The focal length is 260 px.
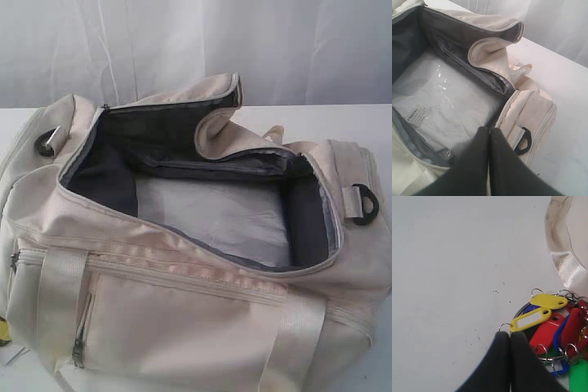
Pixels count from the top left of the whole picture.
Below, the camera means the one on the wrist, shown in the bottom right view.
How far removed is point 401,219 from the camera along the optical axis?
20.57 inches

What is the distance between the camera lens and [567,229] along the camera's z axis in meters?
0.297

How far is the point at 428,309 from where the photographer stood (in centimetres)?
33.4

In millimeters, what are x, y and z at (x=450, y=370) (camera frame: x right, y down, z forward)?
(-39, 77, 268)

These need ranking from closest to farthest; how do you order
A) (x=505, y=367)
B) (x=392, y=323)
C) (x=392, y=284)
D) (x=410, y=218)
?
1. (x=505, y=367)
2. (x=392, y=323)
3. (x=392, y=284)
4. (x=410, y=218)

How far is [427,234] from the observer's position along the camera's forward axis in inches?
18.13

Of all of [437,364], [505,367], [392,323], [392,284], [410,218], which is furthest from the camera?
[410,218]

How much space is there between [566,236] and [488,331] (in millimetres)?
142

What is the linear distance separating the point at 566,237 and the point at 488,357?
0.776 feet

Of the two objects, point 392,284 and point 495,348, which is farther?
point 392,284

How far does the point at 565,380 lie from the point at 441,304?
17.7 cm

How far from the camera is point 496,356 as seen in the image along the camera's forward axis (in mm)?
93

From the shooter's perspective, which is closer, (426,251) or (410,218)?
(426,251)

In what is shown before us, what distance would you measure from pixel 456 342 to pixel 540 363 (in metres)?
0.211

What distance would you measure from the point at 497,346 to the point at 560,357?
0.481ft

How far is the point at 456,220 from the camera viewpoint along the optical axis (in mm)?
468

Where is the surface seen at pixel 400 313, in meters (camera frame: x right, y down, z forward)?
(-0.114, 0.025, 0.342)

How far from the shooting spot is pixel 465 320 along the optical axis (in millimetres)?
307

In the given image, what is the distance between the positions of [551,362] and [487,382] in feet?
0.551

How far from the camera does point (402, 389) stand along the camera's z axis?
26.7 centimetres

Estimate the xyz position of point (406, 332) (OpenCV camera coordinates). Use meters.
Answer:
(-0.099, 0.045, 0.318)

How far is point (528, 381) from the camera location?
3.04 inches

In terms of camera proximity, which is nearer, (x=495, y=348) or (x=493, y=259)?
(x=495, y=348)
